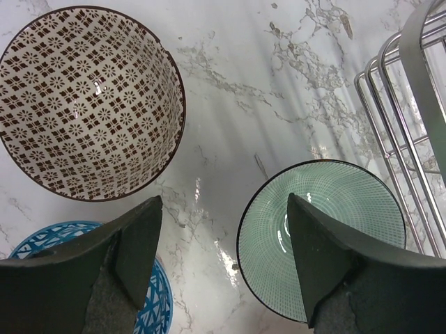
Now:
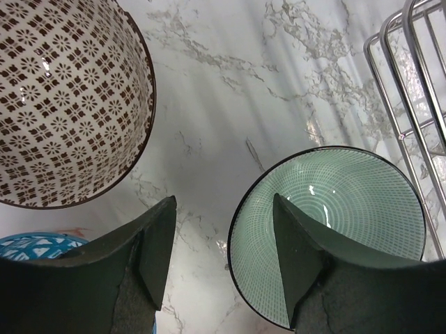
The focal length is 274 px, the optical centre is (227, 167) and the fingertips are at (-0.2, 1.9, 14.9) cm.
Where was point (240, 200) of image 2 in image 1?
[246, 204]
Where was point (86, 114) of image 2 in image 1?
[123, 128]
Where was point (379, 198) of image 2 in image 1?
[368, 207]
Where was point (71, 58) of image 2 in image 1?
[115, 83]
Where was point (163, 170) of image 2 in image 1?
[182, 178]
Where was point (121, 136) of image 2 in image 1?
[151, 147]
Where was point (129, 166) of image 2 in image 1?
[161, 169]
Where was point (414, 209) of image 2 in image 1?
[395, 215]
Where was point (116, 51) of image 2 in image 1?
[152, 78]
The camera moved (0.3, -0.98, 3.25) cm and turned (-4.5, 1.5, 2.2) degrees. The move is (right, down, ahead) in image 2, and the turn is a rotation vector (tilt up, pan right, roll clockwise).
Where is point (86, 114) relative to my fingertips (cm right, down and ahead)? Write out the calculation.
Match in image 1: (123, 128)
Lens distortion: small
Without the rotation = (123, 128) rotated by (4.5, -1.5, -2.2) degrees = (111, 110)
Parallax in x = 111 - 86 = 25 px
Pixels from centre = 111 - 227 = -116 px
Depth = (focal length · move right - pixels from centre · move ahead) / parallax = (274 · 0.3 - (-116) · 3.25) / 25 = (82.2 - (-377)) / 25 = 459.2 / 25 = 18.4 cm
Right of the camera = (x - centre x) · depth / focal length = (86 - 227) · 18.4 / 274 = -9.5 cm
Down from the camera = (y - centre y) · depth / focal length = (114 - 167) · 18.4 / 274 = -3.6 cm
Offset = (right, down, depth) - fingertips = (-9.5, -3.6, 18.4) - (-0.2, 1.9, 14.9) = (-9.3, -5.5, 3.5) cm
Between the fingers? no
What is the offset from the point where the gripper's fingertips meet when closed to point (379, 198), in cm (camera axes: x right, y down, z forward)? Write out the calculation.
Match in image 1: (368, 207)
Lens distortion: small
Without the rotation = (368, 207) rotated by (4.5, -1.5, -2.2) degrees = (359, 180)
Parallax in x = 359 - 379 = -20 px
Pixels from centre = 359 - 227 = 132 px
Depth = (focal length · move right - pixels from centre · move ahead) / parallax = (274 · 0.3 - 132 · 3.25) / (-20) = (82.2 - 429) / (-20) = -346.8 / (-20) = 17.3 cm
Right of the camera = (x - centre x) · depth / focal length = (379 - 227) · 17.3 / 274 = 9.6 cm
Down from the camera = (y - centre y) · depth / focal length = (198 - 167) · 17.3 / 274 = 2.0 cm
Offset = (right, down, depth) - fingertips = (9.6, 2.0, 17.3) - (-0.2, 1.9, 14.9) = (9.8, 0.1, 2.4) cm
Between the fingers? no
